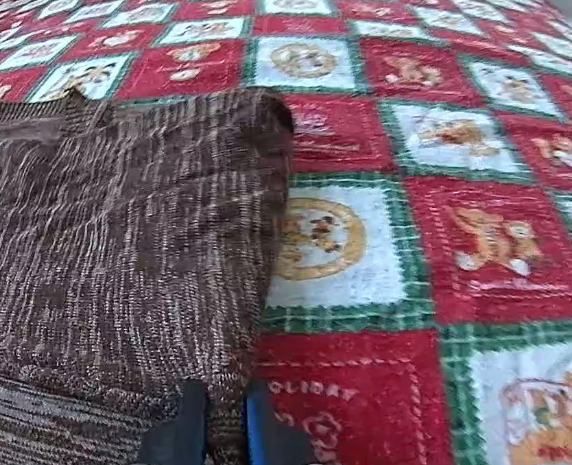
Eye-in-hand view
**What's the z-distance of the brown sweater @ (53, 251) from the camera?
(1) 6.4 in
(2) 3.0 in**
1

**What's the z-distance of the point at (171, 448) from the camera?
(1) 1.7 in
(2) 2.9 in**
2

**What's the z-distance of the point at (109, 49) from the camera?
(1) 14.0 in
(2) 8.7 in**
1

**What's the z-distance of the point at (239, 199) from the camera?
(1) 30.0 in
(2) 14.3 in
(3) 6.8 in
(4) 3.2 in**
3

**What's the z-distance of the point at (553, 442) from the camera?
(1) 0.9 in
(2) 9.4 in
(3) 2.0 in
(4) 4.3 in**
4

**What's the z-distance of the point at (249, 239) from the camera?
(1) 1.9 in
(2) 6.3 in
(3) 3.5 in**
2

